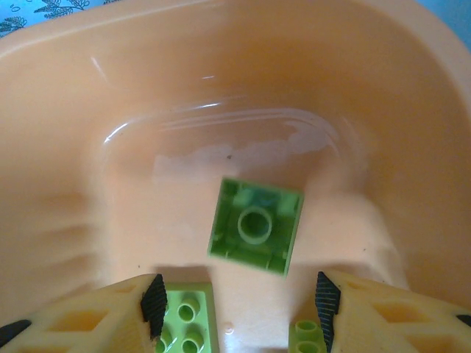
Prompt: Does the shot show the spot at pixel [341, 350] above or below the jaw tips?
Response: below

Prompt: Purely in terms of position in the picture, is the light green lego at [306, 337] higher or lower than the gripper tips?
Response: lower

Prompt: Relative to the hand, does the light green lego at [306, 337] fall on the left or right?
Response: right

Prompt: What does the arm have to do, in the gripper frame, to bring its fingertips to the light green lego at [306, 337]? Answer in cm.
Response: right by 3 cm / down by 4 cm / forward by 1 cm

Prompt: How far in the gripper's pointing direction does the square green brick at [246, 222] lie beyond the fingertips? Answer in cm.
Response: 3 cm

